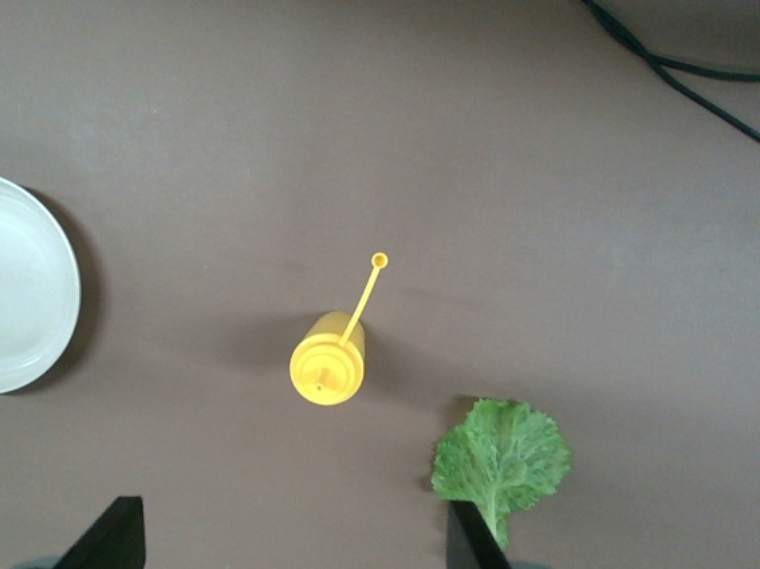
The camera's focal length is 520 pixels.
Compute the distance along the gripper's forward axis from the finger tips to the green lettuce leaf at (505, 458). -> 28.3 cm
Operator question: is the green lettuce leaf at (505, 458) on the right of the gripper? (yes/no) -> yes
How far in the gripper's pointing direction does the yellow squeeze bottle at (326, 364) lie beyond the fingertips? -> 15.6 cm
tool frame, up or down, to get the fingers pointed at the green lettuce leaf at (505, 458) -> down
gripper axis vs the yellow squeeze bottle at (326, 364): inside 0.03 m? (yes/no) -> yes
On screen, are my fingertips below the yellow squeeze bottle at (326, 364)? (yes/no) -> yes
